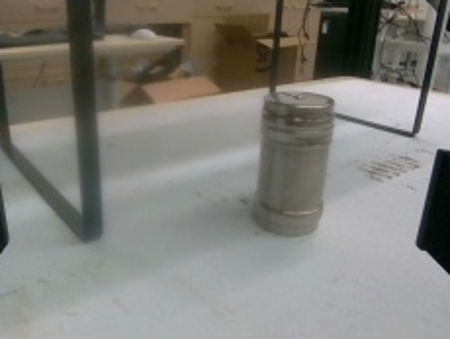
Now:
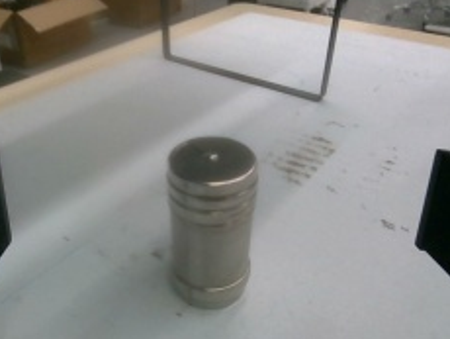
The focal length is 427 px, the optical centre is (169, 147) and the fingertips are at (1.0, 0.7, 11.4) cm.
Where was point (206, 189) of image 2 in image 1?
[292, 109]
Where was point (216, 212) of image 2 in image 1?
[298, 134]
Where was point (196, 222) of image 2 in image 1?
[281, 141]
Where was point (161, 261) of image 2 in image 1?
[246, 204]
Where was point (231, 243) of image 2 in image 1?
[308, 169]
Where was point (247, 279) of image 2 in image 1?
[319, 218]
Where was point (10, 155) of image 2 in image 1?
[133, 138]
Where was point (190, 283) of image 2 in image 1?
[270, 206]
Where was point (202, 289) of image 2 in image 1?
[279, 211]
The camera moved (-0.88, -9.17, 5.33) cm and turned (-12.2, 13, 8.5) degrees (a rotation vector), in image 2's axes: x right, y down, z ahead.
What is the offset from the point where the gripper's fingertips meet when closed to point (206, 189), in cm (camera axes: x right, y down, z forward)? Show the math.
Match in image 1: (292, 109)
Lens distortion: small
With the camera's turn undone = (292, 109) rotated by (12.2, -13, -8.5) degrees = (181, 6)
Disparity in y = 6 - 189 = -183 px
Pixels from centre = 6 - 147 = -141 px
Depth = (focal length * move down - pixels from centre * move ahead) / disparity = (427 * (-9.17) - (-141) * 5.33) / (-183) = (-3915.59 - (-751.53)) / (-183) = -3164.06 / (-183) = 17.3 cm
Right of the camera = (x - centre x) * depth / focal length = (206 - 169) * 17.3 / 427 = 1.5 cm
Down from the camera = (y - centre y) * depth / focal length = (189 - 147) * 17.3 / 427 = 1.7 cm
From the fingertips = (right, down, depth) - fingertips = (1.5, 1.7, 17.3) - (1.0, 0.7, 11.4) = (0.5, 1.0, 5.9) cm
Would closing now pinch that exact spot? no
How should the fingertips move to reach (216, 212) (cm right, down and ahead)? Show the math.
Match in image 1: (298, 134)
Lens distortion: small
With the camera's turn undone = (298, 134) rotated by (12.2, -13, -8.5) degrees = (190, 31)
Disparity in y = 31 - 212 = -181 px
Pixels from centre = 31 - 147 = -116 px
Depth = (focal length * move down - pixels from centre * move ahead) / disparity = (427 * (-9.17) - (-116) * 5.33) / (-181) = (-3915.59 - (-618.28)) / (-181) = -3297.31 / (-181) = 18.2 cm
Right of the camera = (x - centre x) * depth / focal length = (216 - 169) * 18.2 / 427 = 2.0 cm
Down from the camera = (y - centre y) * depth / focal length = (212 - 147) * 18.2 / 427 = 2.8 cm
From the fingertips = (right, down, depth) - fingertips = (2.0, 2.8, 18.2) - (1.0, 0.7, 11.4) = (1.0, 2.1, 6.8) cm
Would closing now pinch that exact spot? no
